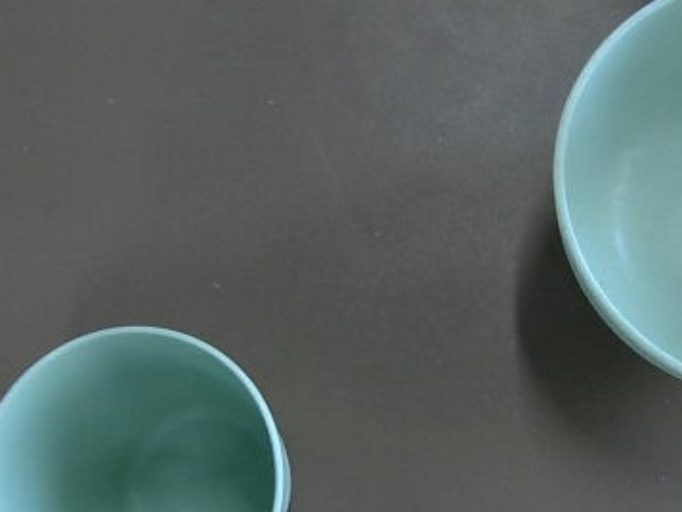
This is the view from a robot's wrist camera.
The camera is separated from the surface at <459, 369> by 0.303 metres.
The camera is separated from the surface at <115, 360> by 0.248 metres.
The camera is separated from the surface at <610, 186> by 0.302 metres.
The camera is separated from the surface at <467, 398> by 0.300 metres.
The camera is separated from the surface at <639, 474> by 0.288 metres.
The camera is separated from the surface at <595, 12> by 0.335 metres.
